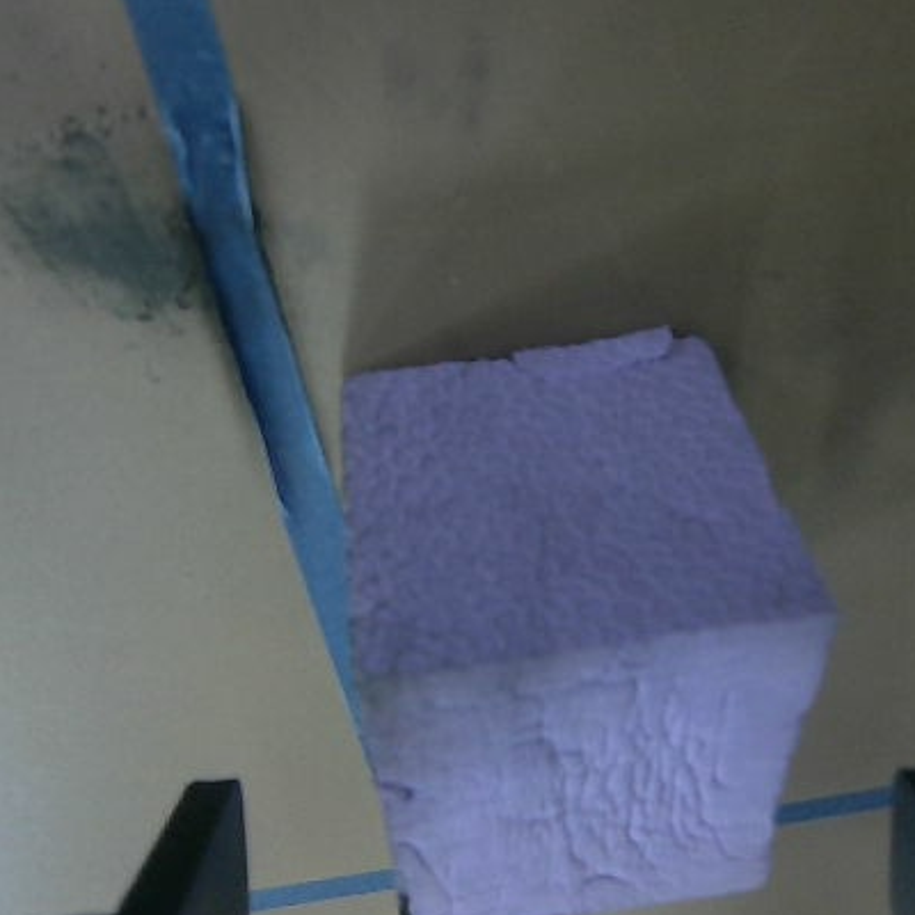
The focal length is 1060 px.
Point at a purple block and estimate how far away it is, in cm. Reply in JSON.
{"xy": [591, 611], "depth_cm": 12.4}
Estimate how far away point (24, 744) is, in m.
0.21
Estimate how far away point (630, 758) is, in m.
0.13
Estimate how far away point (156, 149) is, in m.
0.14
